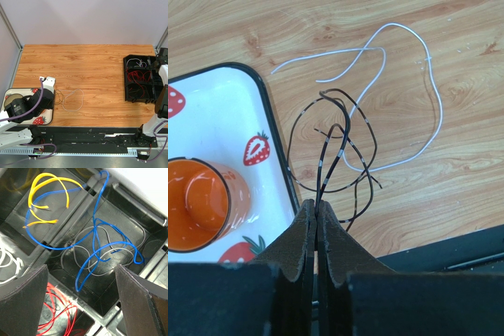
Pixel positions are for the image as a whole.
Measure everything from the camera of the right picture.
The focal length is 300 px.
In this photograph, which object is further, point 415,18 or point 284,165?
point 415,18

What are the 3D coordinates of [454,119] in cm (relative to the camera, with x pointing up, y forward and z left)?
(5.7, 36.5, -13.9)

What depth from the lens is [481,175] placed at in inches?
14.28

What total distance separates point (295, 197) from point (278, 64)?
0.161 meters

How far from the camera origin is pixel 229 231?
12.59 inches

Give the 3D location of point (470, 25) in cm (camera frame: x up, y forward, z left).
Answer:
(17.1, 37.0, -16.0)

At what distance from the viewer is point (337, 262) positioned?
0.248ft

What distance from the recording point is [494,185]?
1.190ft

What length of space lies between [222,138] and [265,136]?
5.2 cm

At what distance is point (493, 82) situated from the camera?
368mm

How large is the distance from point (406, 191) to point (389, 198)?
21 millimetres

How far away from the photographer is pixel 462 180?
36.2 centimetres

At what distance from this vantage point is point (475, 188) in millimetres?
362

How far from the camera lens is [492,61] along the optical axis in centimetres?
36.9

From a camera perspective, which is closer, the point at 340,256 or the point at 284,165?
the point at 340,256

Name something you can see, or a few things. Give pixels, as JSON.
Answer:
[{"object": "dark cable", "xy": [335, 144]}]

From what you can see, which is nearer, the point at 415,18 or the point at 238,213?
the point at 238,213

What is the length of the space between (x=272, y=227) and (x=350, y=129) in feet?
0.486
